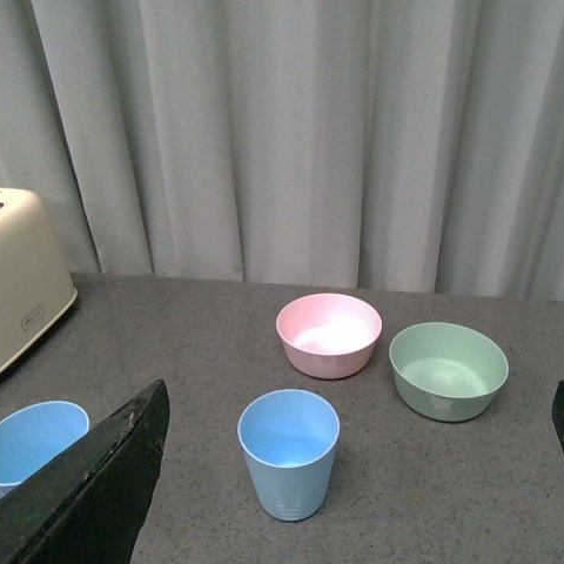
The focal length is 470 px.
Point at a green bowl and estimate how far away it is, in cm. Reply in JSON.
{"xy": [449, 369], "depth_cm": 52.5}
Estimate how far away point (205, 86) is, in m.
0.555
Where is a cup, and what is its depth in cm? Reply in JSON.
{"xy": [287, 429], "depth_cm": 40.1}
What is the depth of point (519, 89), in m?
0.550
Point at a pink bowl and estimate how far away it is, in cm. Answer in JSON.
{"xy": [329, 331], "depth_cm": 58.6}
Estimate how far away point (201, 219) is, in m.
0.652
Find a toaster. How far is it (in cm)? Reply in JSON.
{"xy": [5, 287], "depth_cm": 50.8}
